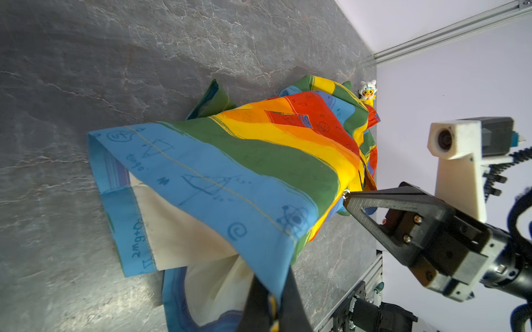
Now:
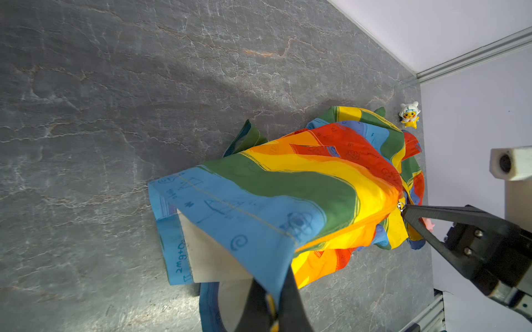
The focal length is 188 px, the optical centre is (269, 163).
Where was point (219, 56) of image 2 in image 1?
out of view
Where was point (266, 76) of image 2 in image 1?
[224, 24]
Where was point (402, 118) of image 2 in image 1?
[361, 95]
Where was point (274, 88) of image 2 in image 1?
[235, 42]
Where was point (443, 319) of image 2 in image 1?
[381, 273]
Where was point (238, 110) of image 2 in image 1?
[189, 62]
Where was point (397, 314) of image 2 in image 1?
[348, 275]
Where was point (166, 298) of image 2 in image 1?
[92, 307]
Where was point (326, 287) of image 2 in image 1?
hidden
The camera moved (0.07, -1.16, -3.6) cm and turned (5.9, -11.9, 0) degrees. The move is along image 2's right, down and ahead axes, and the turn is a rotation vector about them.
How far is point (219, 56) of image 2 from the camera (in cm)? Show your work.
Match in image 1: out of view, so can't triangulate
Depth ≈ 26.0 cm
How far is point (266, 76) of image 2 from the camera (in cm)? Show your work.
Match in image 1: (224, 24)
Lens distortion: small, but non-square pixels can throw off triangulation
Depth ≈ 30.1 cm
